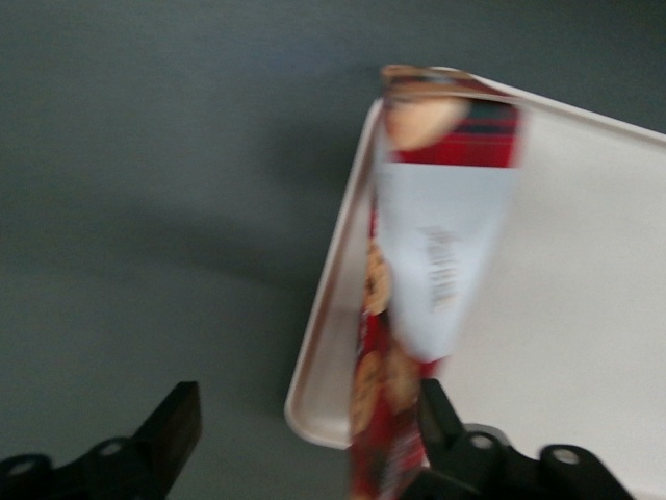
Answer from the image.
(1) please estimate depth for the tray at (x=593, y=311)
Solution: Approx. 25.7 centimeters.
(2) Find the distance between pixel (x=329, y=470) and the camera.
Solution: Approx. 32.7 centimeters.
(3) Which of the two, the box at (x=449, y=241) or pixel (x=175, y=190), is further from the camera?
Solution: Pixel (x=175, y=190).
